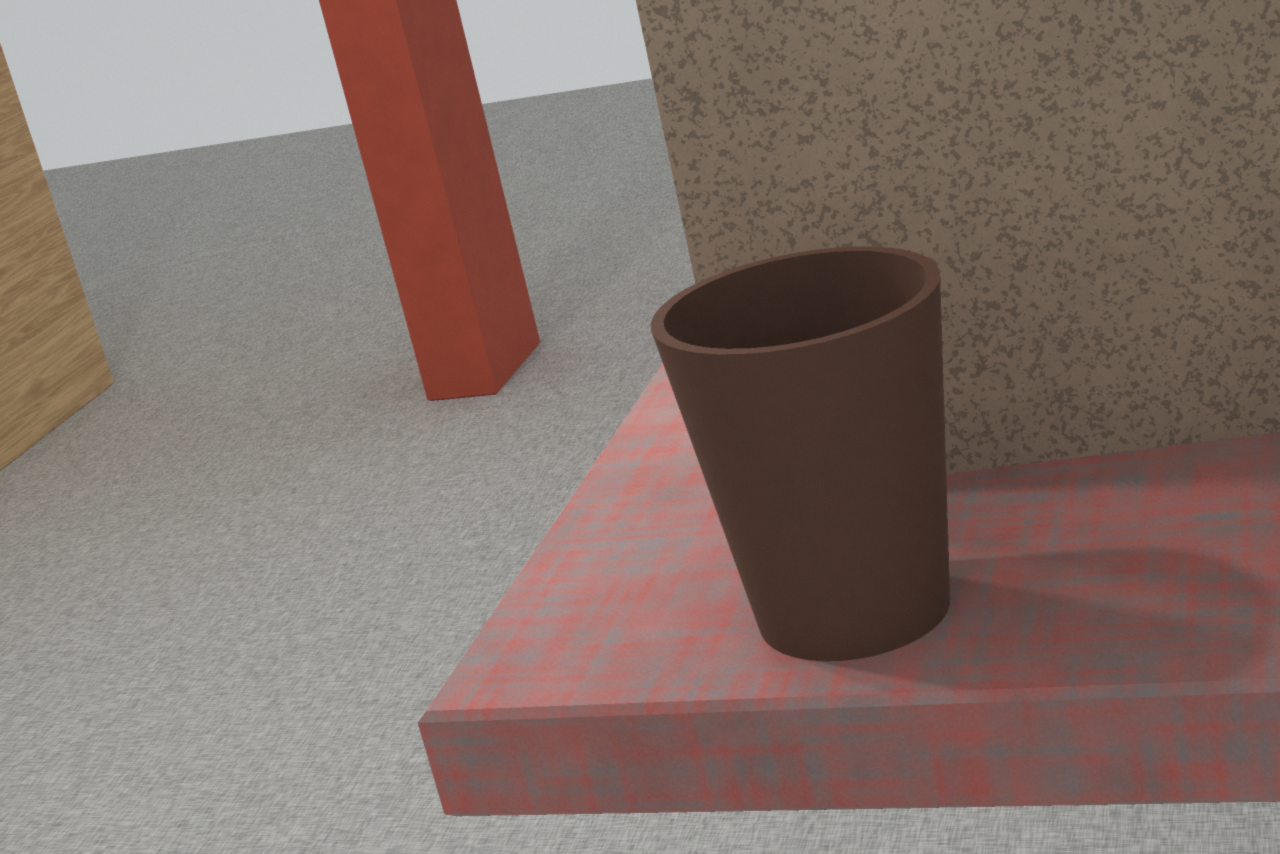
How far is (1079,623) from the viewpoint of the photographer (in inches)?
17.01

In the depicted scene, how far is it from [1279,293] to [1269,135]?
4.1 centimetres

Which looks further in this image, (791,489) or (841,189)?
(841,189)

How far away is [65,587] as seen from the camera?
283.3 centimetres

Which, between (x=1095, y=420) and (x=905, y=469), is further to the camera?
(x=1095, y=420)

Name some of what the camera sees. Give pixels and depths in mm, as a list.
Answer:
- cup (822,440): 411 mm

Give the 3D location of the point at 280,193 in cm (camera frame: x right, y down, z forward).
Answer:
(-92.6, -60.1, 497.3)

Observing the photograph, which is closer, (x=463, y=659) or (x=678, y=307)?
(x=678, y=307)

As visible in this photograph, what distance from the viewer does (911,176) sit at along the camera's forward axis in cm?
48.8

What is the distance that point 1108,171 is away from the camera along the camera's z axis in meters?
0.48

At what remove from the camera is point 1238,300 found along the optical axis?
0.49 m

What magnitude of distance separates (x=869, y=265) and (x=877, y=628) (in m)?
0.08

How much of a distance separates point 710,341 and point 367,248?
3.89 metres

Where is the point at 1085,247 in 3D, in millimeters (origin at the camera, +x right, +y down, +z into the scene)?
(113, -45, 489)

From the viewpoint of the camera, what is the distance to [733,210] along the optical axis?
1.638ft

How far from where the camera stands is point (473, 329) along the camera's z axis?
316.6 cm

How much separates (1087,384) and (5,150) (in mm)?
3260

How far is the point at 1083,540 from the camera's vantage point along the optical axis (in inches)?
18.42
